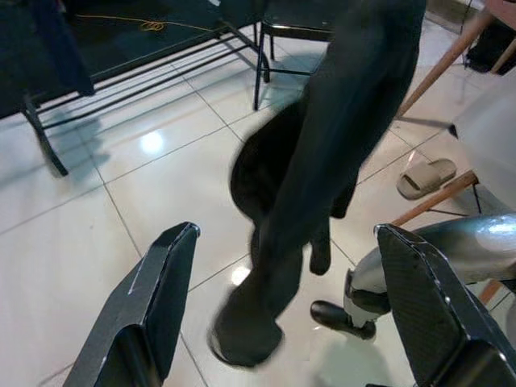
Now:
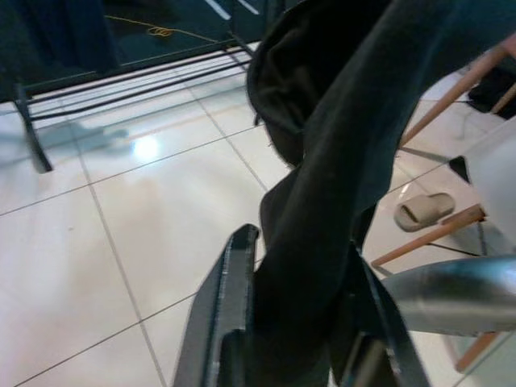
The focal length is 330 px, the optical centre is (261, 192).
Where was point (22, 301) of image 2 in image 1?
[58, 297]
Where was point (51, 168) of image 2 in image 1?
[66, 172]
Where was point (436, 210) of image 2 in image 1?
[437, 176]
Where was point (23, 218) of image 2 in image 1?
[48, 221]
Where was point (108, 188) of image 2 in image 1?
[121, 186]
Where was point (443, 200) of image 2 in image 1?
[444, 166]
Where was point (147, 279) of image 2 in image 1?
hidden
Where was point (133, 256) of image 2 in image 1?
hidden
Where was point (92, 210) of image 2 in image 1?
[109, 208]
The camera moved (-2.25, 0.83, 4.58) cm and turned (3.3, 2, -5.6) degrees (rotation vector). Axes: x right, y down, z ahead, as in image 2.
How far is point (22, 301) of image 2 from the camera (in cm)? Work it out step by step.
Match in image 1: (58, 297)
Lens distortion: small
With the camera's turn undone = (58, 297) rotated by (-3.3, -2, 5.6) degrees = (27, 299)
Parallax in x = 27 - 22 = 5 px, too small to triangulate
Depth ≈ 81.2 cm
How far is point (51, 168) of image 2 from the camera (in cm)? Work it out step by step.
Match in image 1: (66, 172)
Lens distortion: small
With the camera's turn undone = (66, 172) rotated by (-3.3, -2, 5.6) degrees = (53, 171)
Parallax in y = 171 - 168 = 3 px, too small to triangulate
Depth ≈ 108.0 cm
